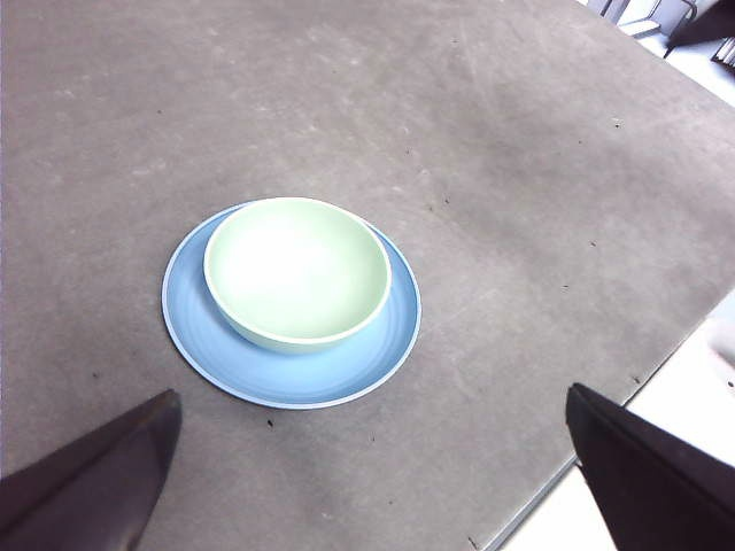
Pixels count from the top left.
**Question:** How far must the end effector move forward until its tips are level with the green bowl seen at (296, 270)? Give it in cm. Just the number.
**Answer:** 31.5

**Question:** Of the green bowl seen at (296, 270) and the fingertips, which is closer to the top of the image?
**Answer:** the green bowl seen at (296, 270)

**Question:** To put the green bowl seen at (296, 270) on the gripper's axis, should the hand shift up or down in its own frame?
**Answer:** down

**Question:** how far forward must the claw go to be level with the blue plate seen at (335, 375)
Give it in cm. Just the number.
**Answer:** 24.1

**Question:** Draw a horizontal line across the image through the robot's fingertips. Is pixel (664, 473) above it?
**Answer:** no

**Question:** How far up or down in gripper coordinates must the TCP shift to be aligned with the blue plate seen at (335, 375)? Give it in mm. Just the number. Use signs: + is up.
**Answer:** -140

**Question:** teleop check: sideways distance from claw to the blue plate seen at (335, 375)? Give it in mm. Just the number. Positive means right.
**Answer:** -32

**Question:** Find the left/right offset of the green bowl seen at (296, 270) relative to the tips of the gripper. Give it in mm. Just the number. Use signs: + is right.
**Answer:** -69

